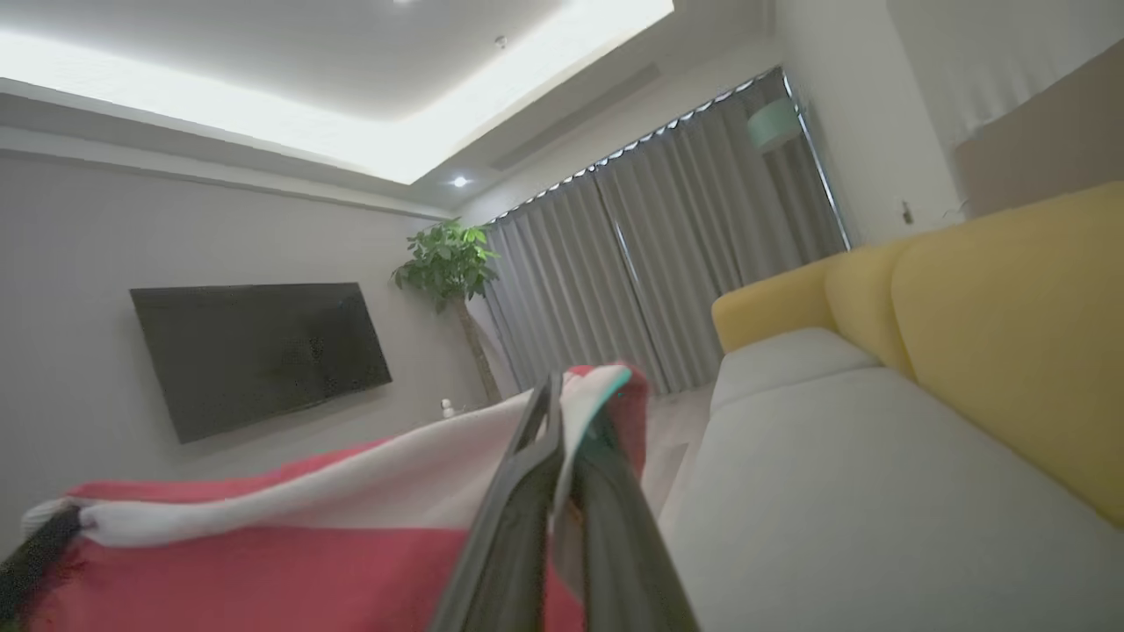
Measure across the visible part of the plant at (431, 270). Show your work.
True span ≈ 71.5 cm
Opposite edges: (398, 284), (485, 248)
Apparent span = √((485 − 398)² + (284 − 248)²) = 94 px
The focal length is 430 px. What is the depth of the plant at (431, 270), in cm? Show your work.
Depth = focal length × true span ÷ apparent span = 430 × 71.5 ÷ 94 = 327.1 cm
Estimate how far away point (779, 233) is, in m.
3.148
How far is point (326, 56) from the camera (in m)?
2.273
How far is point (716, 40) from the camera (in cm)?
294.7
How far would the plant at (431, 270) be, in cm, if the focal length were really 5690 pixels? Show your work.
Depth = focal length × true span ÷ apparent span = 5690 × 71.5 ÷ 94 = 4328.0 cm
